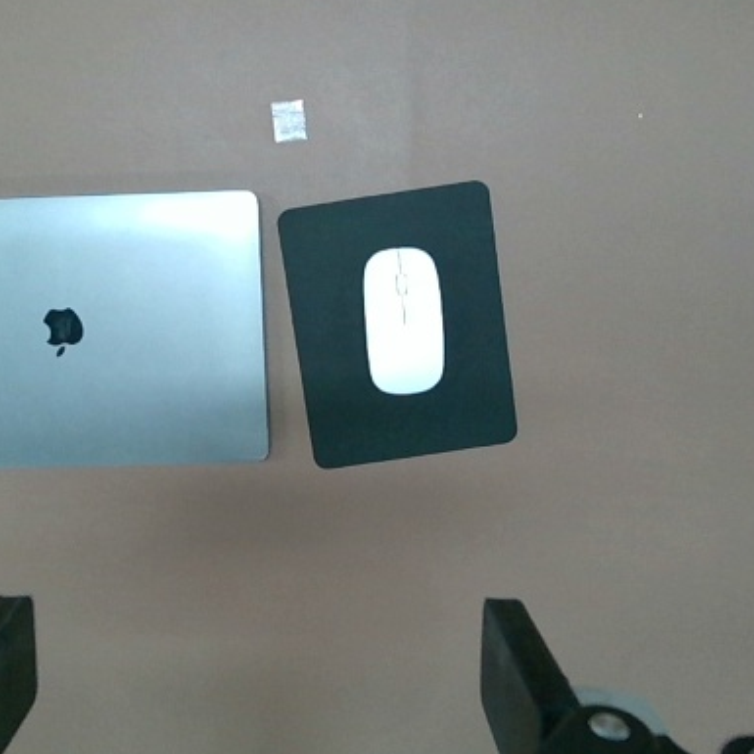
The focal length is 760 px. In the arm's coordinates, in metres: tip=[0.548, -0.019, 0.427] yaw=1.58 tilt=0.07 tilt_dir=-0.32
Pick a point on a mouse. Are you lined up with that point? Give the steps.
Mouse: pixel (404, 312)
Going straight down, the gripper lands at: (307, 324)
Error right in the image ≈ 0.075 m
Error up in the image ≈ 0.007 m
Image right, in the arm's axes = (cos(yaw), sin(yaw)) = (cos(1.58), sin(1.58)) = (-0.009, 1.000)
Image up, in the arm's axes = (-sin(yaw), cos(yaw)) = (-1.000, -0.009)
Move = error right × image right + error up × image up = 0.075 × (-0.009, 1.000) + 0.007 × (-1.000, -0.009) = (-0.008, 0.075) m
New position = tip + move = (0.548, -0.019) + (-0.008, 0.075) = (0.540, 0.056) m
Length of the move = √((-0.008)² + 0.075²) = 0.075 m
Lined up (within 0.02 m)? 0.075 ≥ 0.02, so no
